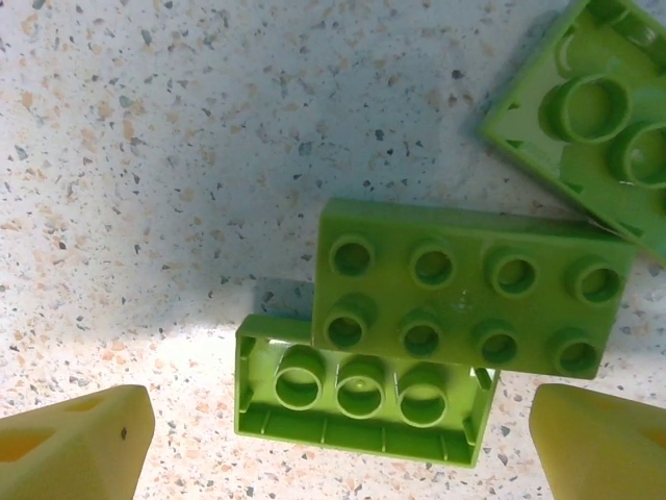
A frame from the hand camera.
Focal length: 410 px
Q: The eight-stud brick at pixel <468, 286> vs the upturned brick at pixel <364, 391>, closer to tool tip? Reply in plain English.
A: Of the eight-stud brick at pixel <468, 286> and the upturned brick at pixel <364, 391>, the fingers are closer to the upturned brick.
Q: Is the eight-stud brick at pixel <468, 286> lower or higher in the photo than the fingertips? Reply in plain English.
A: In the photo, the eight-stud brick at pixel <468, 286> appears higher than the fingertips.
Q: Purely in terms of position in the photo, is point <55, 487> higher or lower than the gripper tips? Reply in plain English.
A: In the photo, point <55, 487> appears lower than the gripper tips.
